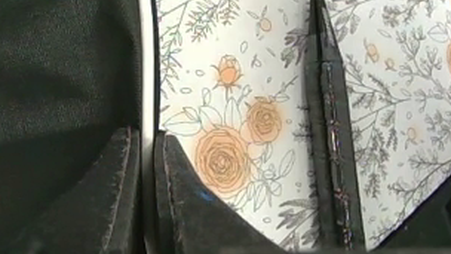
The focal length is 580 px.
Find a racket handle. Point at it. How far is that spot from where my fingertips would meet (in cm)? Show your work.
Where the fingertips would meet: at (147, 145), depth ≈ 14.9 cm
Racket handle: at (328, 98), depth ≈ 37.3 cm
Ahead = object depth - fingertip depth = 37.3 - 14.9 = 22.4 cm
Right of the fingertips ≈ 11.4 cm
Down from the fingertips ≈ -0.3 cm
Straight-line distance = √(ahead² + right² + down²) = √(22.4² + 11.4² + (-0.3)²) = 25.1 cm
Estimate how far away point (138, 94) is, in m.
0.15
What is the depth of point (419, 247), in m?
0.41
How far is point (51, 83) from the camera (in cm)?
15.7
